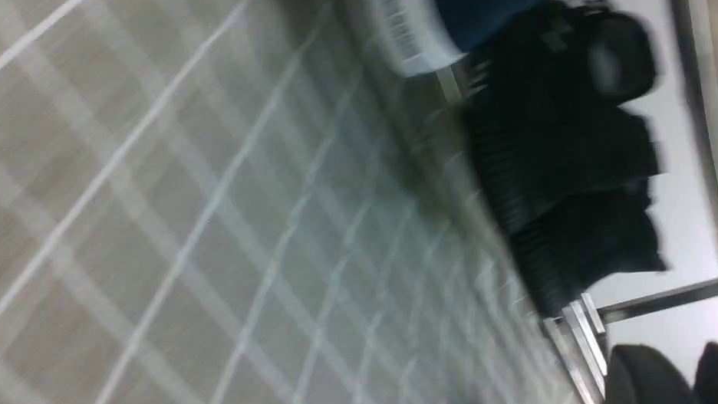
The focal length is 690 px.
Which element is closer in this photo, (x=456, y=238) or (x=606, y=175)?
(x=606, y=175)

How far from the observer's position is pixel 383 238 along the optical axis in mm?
461

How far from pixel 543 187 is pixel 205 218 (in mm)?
224

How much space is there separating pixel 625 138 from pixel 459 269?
7.79 inches

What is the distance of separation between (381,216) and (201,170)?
183mm

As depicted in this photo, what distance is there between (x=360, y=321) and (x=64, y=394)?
204mm

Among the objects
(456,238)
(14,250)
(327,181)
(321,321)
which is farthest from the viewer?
(456,238)

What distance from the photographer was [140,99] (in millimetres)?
277

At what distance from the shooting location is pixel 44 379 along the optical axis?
0.211 metres

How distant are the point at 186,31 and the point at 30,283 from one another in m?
0.142

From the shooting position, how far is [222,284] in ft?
0.974

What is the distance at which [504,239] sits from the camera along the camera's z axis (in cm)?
46.6

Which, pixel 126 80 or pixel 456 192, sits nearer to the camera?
pixel 126 80

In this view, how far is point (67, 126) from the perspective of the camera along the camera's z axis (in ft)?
0.792

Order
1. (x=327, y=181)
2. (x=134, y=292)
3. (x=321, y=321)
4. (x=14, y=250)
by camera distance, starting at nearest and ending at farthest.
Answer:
(x=14, y=250)
(x=134, y=292)
(x=321, y=321)
(x=327, y=181)

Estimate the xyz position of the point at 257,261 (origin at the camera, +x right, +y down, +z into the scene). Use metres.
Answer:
(-0.047, 0.027, 0.324)

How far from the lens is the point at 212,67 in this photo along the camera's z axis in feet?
1.070

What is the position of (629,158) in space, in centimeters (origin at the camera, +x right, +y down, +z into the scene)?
(17.1, -2.8, 43.0)

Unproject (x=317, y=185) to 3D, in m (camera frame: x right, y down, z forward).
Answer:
(-0.023, -0.009, 0.396)

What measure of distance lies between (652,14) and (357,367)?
37.4cm

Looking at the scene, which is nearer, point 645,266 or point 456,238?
point 645,266

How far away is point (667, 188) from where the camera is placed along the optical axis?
63.4 centimetres

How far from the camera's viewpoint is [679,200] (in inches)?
25.11
